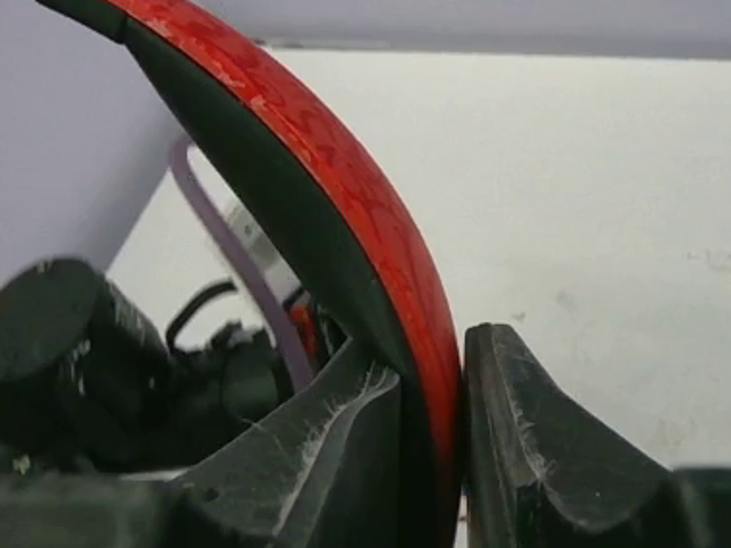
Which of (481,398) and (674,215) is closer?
(481,398)

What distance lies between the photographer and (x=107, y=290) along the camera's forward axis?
13.76 inches

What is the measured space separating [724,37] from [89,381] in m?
0.601

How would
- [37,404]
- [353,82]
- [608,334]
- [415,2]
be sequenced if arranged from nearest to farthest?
[37,404] < [608,334] < [415,2] < [353,82]

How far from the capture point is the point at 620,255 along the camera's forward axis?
65.2cm

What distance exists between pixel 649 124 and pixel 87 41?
1.844 feet

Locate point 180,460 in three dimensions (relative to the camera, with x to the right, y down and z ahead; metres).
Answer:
(-0.082, 0.083, 0.390)

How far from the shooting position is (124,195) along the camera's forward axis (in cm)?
94.0

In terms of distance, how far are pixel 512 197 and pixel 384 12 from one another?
0.270m

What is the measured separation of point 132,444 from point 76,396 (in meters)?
0.042

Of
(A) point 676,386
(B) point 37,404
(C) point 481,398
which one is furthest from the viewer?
(A) point 676,386

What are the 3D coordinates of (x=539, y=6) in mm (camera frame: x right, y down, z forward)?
(163, -250, 761)

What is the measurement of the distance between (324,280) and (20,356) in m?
0.253

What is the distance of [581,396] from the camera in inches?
23.80

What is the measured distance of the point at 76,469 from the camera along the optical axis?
38.0 cm

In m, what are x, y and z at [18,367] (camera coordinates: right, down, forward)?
(-0.132, 0.035, 0.337)

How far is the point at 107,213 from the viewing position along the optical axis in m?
0.924

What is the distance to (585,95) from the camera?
0.751 metres

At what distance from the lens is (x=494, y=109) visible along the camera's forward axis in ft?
2.594

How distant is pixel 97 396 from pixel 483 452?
0.911 feet

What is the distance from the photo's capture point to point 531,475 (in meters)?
0.077
